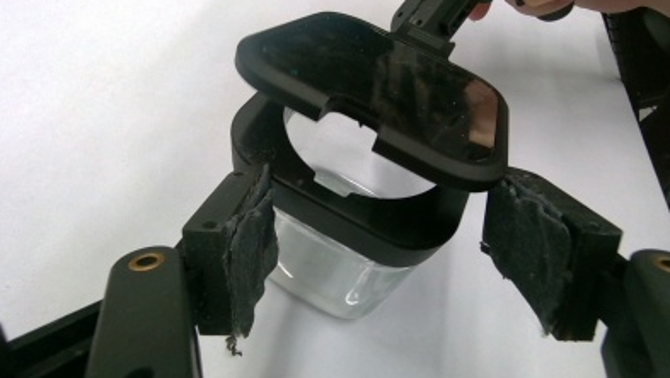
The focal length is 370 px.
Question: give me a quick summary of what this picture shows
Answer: A clear container with a black rim sits on a white surface with its dark, glossy lid tilted open, while black gripper parts reach in from the edges.

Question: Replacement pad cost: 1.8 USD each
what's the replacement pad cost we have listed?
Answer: The listed replacement pad cost is 1.8 USD each.

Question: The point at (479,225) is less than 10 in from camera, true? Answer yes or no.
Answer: yes

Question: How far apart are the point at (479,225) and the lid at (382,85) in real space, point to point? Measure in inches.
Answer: about 4.9 in

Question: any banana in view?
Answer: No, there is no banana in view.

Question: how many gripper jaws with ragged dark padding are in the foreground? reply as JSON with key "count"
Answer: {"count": 2}

